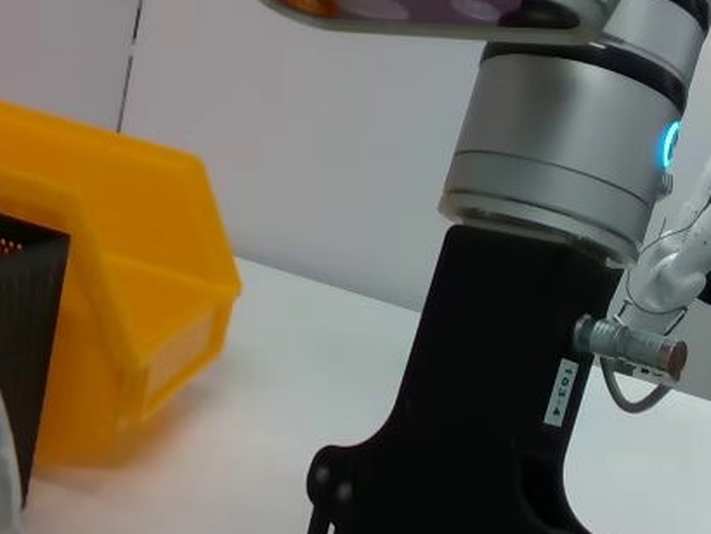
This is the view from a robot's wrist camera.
What's the camera's distance to the spot at (122, 162), in m?
0.54 metres.
Checking: how far is the spot at (576, 247) from the spot at (309, 65), in m?
0.60 metres.
Give me the range from the camera to the spot at (576, 247). In m, please.
0.24 metres.
Which object has the greater depth, the spot at (122, 181) or the spot at (309, 65)?
The spot at (309, 65).
I want to know how far the spot at (477, 318) is from the camera. In m, please.
0.25 metres.
If I drew a straight line from the spot at (122, 162) to the spot at (477, 318), how long would it be, in m?
0.33 metres.
Report the point-to-point distance between the spot at (71, 342) and the spot at (134, 94). In m, please.
0.48 metres.
